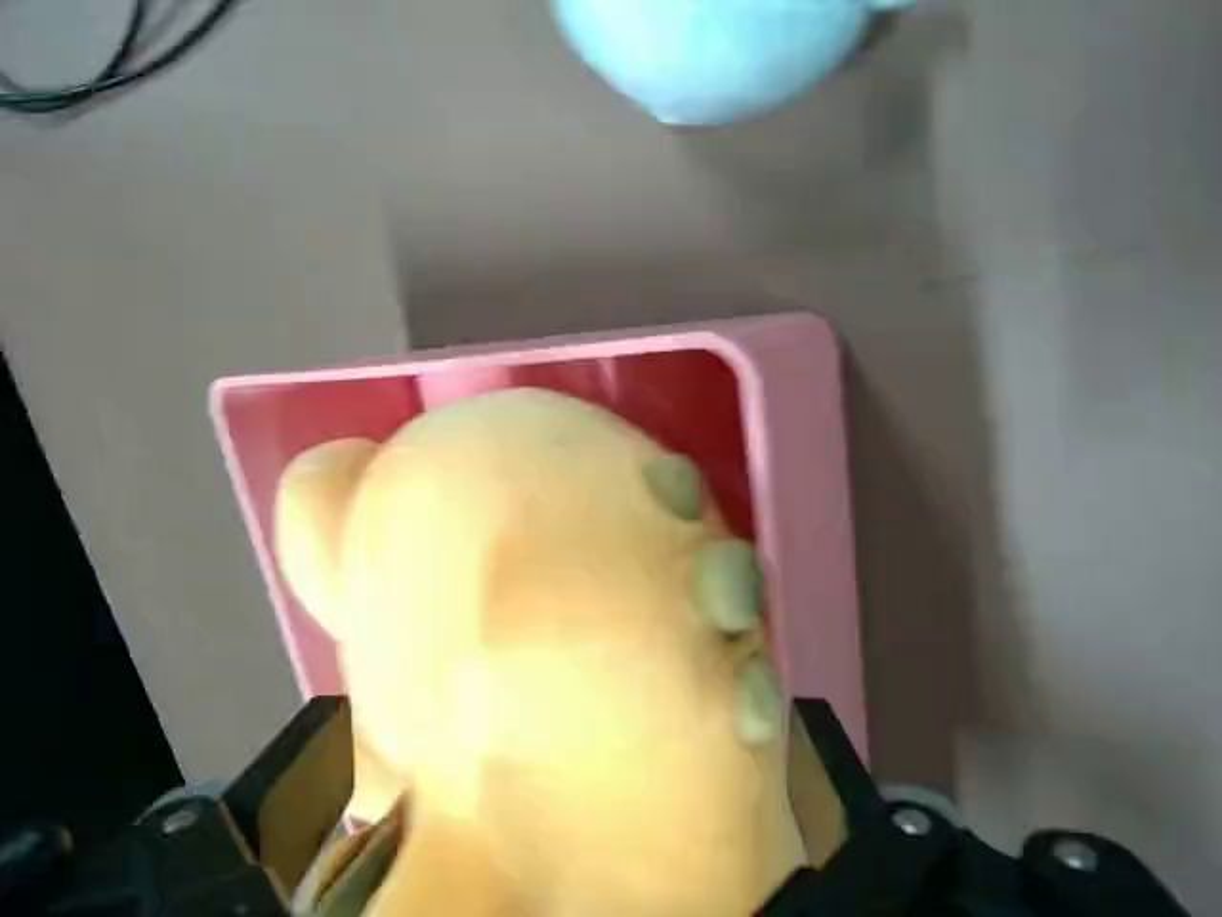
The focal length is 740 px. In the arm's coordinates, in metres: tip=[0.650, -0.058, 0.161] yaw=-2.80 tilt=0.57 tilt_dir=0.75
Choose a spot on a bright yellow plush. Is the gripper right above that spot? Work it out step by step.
Bright yellow plush: at (531, 587)
Going straight down, the gripper lands at: (603, 681)
Gap right in the image ~ -0.021 m
Gap up in the image ~ 0.016 m
Image right, in the arm's axes = (cos(yaw), sin(yaw)) = (cos(-2.80), sin(-2.80)) = (-0.942, -0.335)
Image up, in the arm's axes = (-sin(yaw), cos(yaw)) = (0.335, -0.942)
Move = gap right * image right + gap up * image up = -0.021 * (-0.942, -0.335) + 0.016 * (0.335, -0.942) = (0.025, -0.008) m
Goal = tip + move = (0.650, -0.058) + (0.025, -0.008) = (0.675, -0.066) m
Length of the move = sqrt(0.025**2 + (-0.008)**2) = 0.026 m
Lined up (within 0.02 m)? 0.026 >= 0.02, so no
